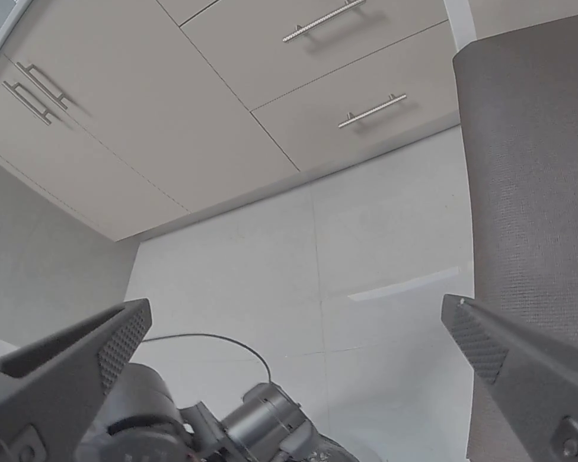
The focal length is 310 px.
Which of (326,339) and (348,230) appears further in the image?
(348,230)

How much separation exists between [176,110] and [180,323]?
61.3cm

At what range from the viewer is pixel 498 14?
389 millimetres

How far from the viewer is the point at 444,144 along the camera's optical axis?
700 mm

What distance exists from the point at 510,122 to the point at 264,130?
0.523 m

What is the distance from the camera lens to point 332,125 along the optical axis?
2.066 feet

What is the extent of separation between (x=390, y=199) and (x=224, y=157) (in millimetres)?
415

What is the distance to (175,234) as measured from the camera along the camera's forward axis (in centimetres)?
110.5

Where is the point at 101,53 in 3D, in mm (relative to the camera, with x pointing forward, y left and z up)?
(460, 366, 316)

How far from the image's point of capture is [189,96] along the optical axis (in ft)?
1.830

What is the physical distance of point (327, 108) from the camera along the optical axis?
590 mm

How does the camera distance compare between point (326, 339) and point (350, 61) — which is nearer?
point (350, 61)

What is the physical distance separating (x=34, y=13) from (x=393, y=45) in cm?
68.5

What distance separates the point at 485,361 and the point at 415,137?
0.761 m

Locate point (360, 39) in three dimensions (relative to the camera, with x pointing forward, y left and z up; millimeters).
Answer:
(455, -128, 325)

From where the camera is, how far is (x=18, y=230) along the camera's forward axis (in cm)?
77.0

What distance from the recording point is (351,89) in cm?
54.9

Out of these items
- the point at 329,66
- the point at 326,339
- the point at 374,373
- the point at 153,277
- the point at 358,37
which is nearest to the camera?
the point at 358,37

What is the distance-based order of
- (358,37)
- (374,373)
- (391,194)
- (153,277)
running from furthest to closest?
(153,277), (391,194), (374,373), (358,37)

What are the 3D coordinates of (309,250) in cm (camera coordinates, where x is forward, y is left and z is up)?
(78.5, -5.2, -4.9)

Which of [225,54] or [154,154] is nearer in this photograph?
[225,54]

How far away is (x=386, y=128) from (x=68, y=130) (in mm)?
764

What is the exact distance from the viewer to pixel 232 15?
16.30 inches
